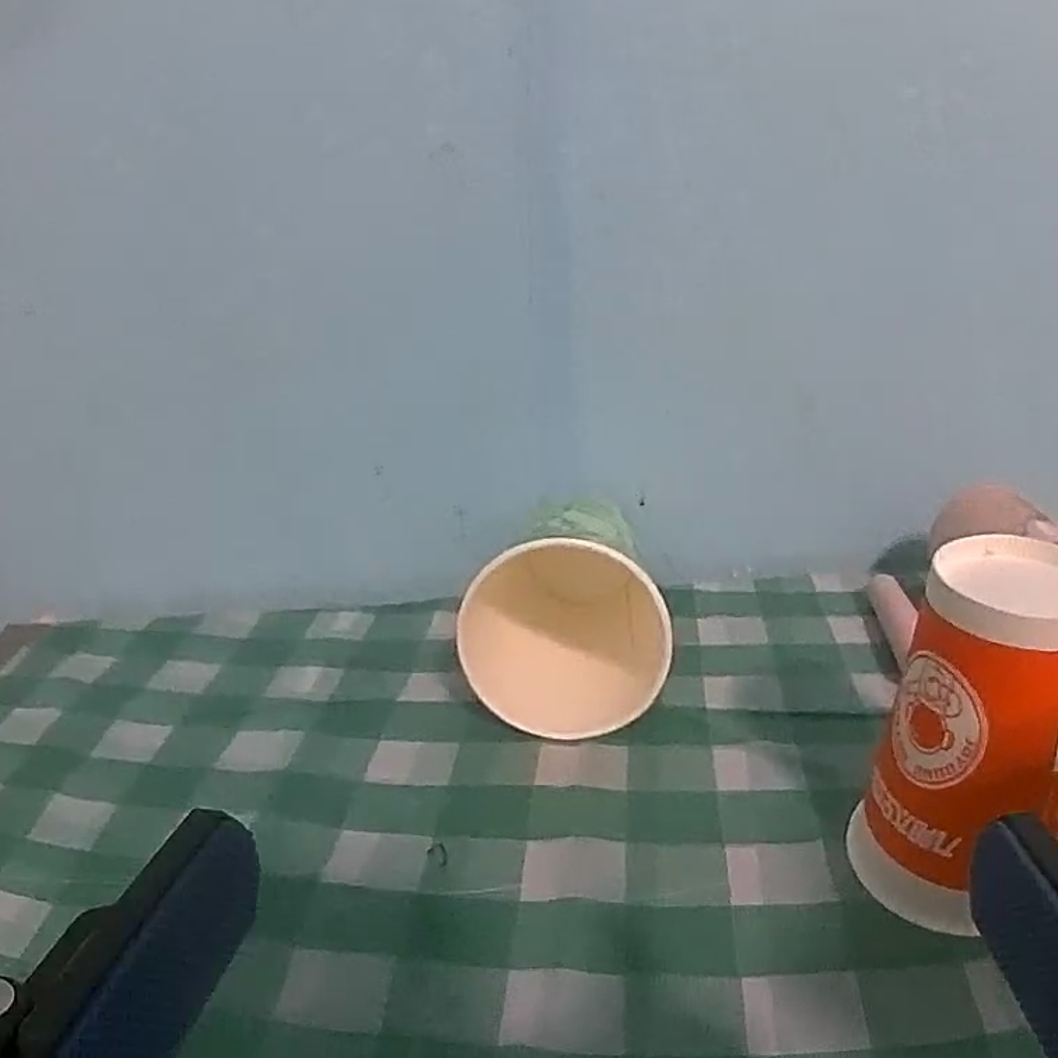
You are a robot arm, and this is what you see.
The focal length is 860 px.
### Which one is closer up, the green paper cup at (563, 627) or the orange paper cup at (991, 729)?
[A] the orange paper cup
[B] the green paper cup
A

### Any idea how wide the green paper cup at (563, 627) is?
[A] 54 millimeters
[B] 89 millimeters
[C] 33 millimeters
B

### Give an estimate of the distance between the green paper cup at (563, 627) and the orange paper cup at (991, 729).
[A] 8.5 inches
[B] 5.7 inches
A

